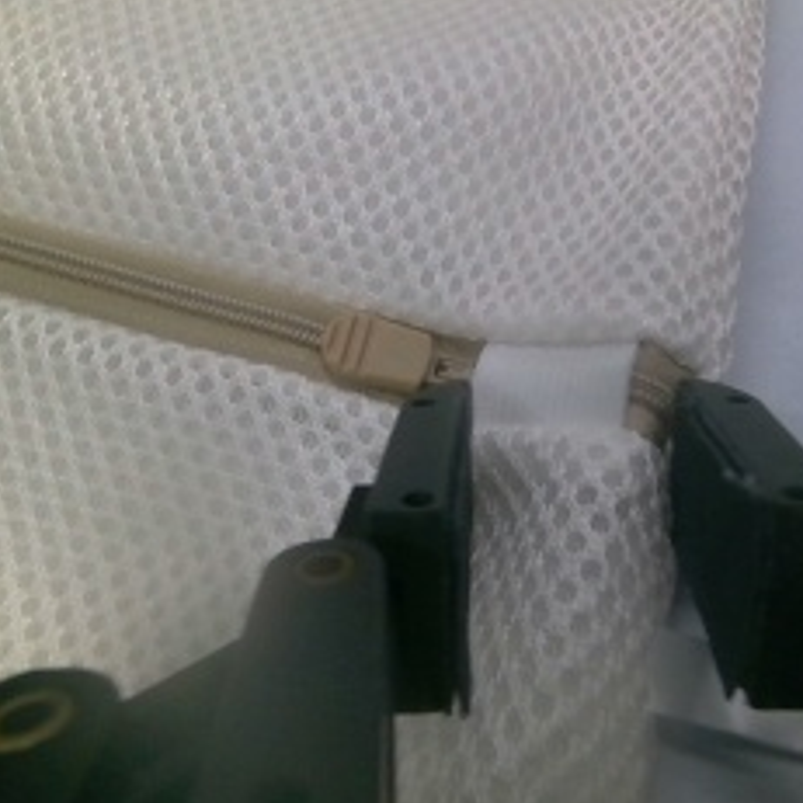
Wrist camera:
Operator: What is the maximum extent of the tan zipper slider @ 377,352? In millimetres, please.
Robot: around 16 millimetres
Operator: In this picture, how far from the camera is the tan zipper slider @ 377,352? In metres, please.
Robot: around 0.110 metres
